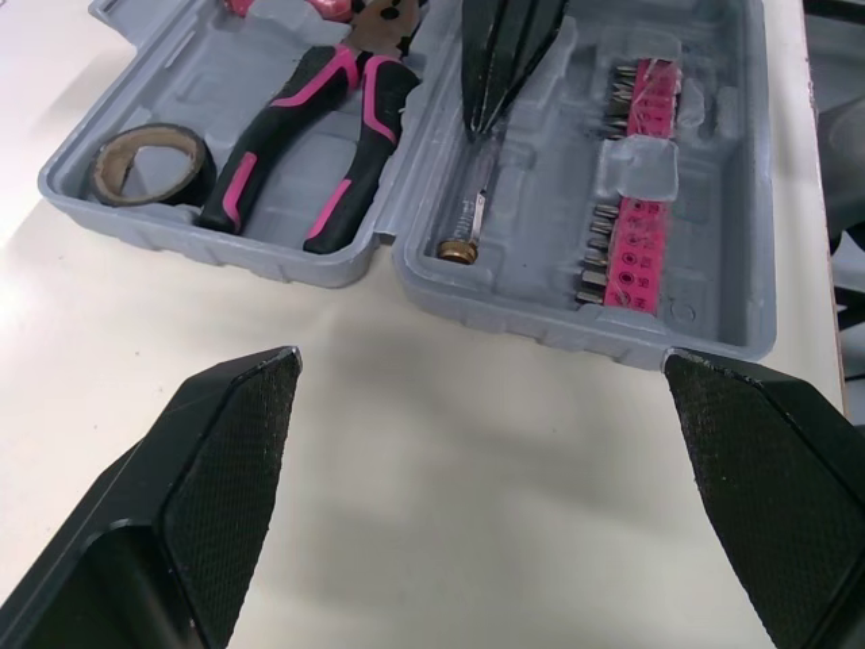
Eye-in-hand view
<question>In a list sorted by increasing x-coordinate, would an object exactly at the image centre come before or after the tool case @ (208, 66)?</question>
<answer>After</answer>
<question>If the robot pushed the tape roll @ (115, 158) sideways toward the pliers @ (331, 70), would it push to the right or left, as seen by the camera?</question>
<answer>Right</answer>
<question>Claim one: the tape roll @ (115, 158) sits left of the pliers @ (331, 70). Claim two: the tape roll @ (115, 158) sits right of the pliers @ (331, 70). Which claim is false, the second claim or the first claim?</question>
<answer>The second claim</answer>
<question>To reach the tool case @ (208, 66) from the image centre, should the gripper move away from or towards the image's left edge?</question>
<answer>Towards</answer>
